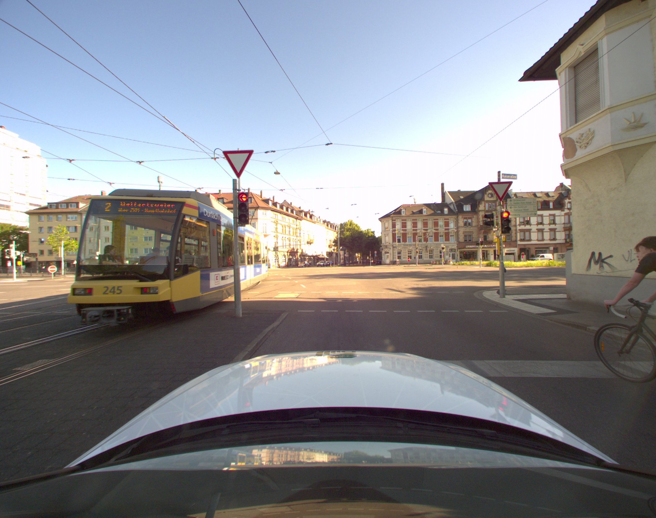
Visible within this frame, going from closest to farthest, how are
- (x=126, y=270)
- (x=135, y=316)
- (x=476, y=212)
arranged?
(x=126, y=270) → (x=135, y=316) → (x=476, y=212)

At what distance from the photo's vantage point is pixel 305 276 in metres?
20.4

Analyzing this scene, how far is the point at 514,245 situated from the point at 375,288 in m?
60.4

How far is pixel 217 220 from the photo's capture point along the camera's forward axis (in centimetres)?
725

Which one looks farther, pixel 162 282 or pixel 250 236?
pixel 250 236

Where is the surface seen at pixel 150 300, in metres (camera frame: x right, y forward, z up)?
(-3.53, 4.77, -0.83)

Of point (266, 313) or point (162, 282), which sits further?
point (266, 313)

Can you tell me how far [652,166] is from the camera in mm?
5608

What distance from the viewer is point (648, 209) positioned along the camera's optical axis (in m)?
5.71

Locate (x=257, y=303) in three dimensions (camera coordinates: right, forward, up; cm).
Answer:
(-246, 806, -149)

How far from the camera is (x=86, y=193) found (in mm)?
5306

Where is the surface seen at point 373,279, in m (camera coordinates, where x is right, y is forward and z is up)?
(2.82, 16.77, -1.48)

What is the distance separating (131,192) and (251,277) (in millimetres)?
6524

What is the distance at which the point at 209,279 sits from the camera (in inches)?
258

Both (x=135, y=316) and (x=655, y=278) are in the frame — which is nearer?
(x=655, y=278)

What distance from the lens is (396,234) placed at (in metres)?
57.5

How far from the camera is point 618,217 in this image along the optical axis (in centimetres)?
632

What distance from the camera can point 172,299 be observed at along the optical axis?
205 inches

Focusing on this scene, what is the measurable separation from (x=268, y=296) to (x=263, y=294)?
0.87m

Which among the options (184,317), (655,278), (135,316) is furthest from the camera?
(184,317)

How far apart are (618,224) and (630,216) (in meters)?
0.31

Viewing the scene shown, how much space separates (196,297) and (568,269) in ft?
35.6

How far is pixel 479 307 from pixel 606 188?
176 inches
